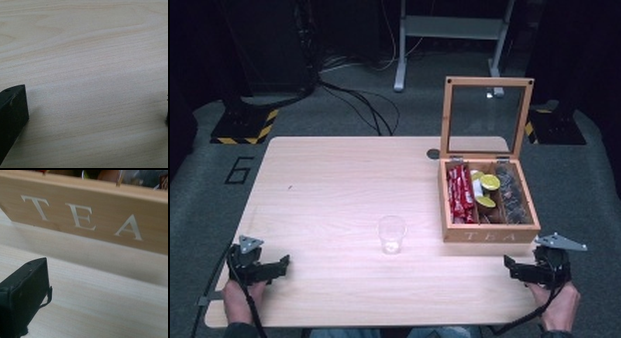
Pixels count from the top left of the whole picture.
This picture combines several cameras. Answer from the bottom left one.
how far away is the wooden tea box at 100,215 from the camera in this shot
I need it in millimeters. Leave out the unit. 148
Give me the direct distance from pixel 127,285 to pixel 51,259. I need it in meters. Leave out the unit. 0.093
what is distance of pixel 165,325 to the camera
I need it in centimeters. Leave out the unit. 13.3
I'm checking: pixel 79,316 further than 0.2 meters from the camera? No
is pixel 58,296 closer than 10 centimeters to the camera No
